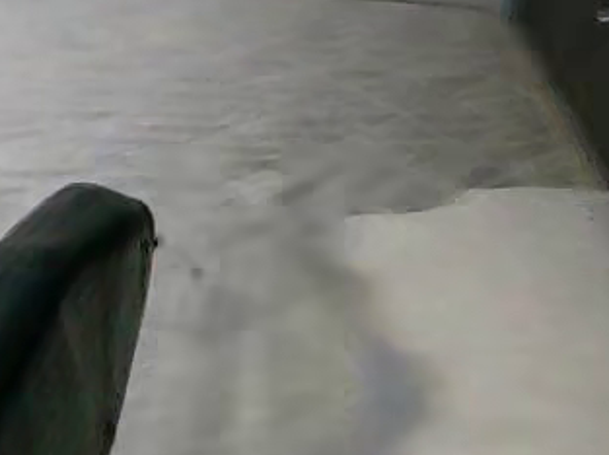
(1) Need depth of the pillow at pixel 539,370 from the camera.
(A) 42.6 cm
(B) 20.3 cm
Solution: (A)
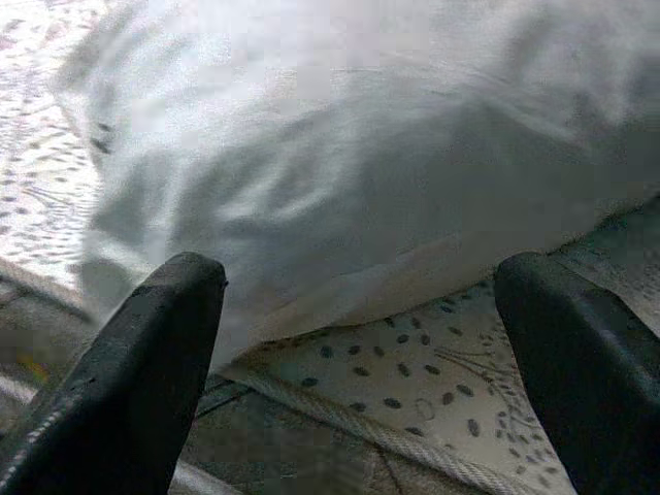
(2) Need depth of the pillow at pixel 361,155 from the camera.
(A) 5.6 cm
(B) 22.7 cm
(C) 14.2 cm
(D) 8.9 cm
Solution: (C)
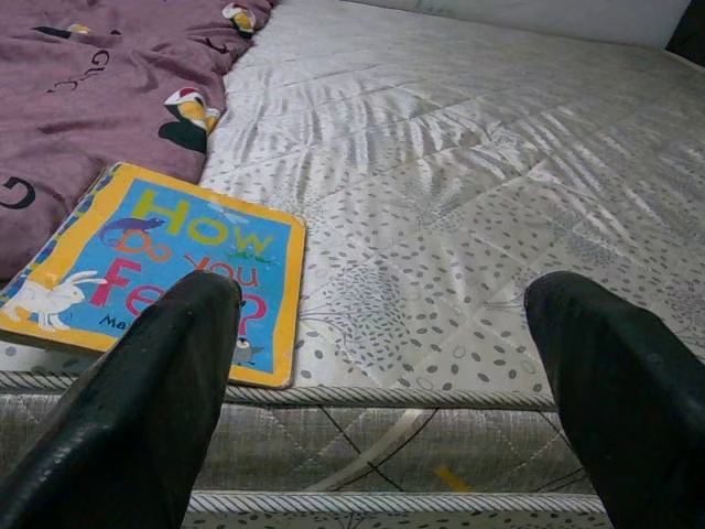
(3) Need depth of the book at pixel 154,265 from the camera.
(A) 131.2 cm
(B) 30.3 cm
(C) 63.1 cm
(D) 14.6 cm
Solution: (B)
